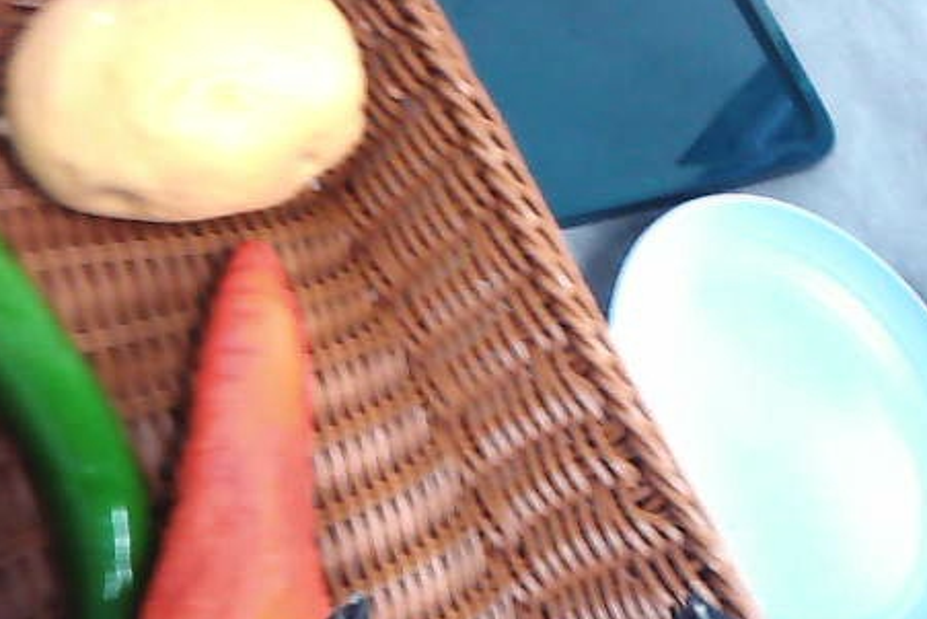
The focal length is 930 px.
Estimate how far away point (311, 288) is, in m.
0.282
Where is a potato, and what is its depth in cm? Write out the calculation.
Position in the image: (186, 81)
Edges: (5, 84), (366, 84)
Size in pixels = 366 − 5 = 361 px
True size ≈ 8.9 cm
Depth = focal length × true size / size in pixels = 930 × 8.9 / 361 = 22.9 cm
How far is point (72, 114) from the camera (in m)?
0.217
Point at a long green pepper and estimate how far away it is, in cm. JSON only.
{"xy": [27, 387], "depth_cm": 20.7}
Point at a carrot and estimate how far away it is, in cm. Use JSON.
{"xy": [233, 525], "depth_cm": 21.5}
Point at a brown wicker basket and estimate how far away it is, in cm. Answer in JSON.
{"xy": [471, 504], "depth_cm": 28.0}
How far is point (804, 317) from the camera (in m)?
0.406
